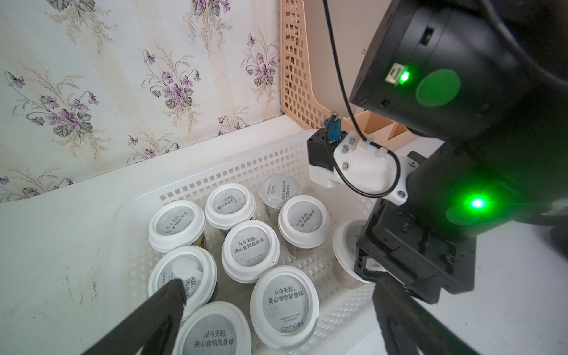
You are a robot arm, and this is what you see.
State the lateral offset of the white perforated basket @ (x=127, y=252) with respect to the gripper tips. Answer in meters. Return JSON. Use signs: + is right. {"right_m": -0.172}
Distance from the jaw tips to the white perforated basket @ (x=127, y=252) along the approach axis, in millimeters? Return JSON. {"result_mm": 101}
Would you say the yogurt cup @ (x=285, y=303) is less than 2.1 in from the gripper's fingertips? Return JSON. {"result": false}
